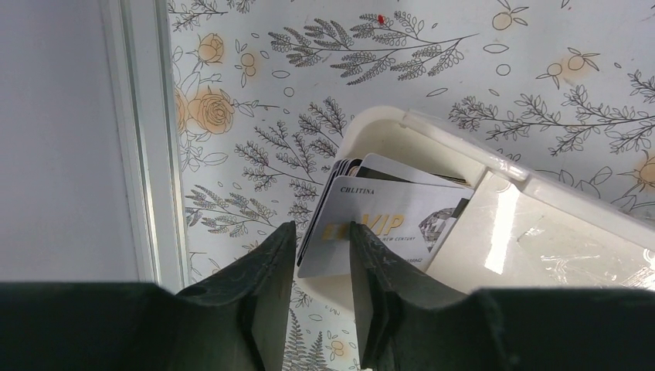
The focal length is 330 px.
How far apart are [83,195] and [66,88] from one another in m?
0.085

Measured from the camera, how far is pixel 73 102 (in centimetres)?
24.8

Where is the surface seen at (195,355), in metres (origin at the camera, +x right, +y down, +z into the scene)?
(-0.017, 0.022, 0.043)

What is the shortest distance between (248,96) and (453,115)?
0.122 meters

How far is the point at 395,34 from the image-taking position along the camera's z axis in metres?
0.175

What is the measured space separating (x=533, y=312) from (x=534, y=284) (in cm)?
18.7

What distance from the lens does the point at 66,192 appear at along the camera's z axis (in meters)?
0.257

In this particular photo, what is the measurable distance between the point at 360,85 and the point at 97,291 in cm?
17.3

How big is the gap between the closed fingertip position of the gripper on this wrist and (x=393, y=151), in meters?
0.069

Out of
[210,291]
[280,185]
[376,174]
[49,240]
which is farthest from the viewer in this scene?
[49,240]

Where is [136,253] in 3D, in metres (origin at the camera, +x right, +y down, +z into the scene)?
(-0.189, 0.063, 0.322)

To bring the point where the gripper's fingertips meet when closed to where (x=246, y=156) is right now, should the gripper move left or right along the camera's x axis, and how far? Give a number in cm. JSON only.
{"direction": "left", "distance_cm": 5.2}

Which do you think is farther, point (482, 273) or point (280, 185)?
point (280, 185)

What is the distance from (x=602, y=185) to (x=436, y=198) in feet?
0.287

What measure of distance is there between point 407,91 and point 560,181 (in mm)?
93

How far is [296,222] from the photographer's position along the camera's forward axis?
22.4 cm

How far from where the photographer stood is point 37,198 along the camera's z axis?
0.238 meters

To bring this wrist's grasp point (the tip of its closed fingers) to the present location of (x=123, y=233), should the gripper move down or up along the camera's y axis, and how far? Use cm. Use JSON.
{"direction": "down", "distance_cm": 2.2}

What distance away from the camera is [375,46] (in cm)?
17.9

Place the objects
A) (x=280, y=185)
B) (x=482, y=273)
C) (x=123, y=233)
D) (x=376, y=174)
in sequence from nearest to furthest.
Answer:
(x=376, y=174) < (x=482, y=273) < (x=280, y=185) < (x=123, y=233)

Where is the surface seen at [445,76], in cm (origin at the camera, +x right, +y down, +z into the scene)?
(6.1, -5.9, 17.4)

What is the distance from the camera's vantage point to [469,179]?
0.181 metres

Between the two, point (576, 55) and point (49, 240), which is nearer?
point (576, 55)

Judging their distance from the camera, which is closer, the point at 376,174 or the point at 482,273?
the point at 376,174

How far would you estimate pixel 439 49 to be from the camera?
6.74 inches

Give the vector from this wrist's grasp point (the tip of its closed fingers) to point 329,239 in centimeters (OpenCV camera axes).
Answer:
(0.2, 0.2, -1.0)

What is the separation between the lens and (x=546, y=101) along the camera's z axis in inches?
6.49
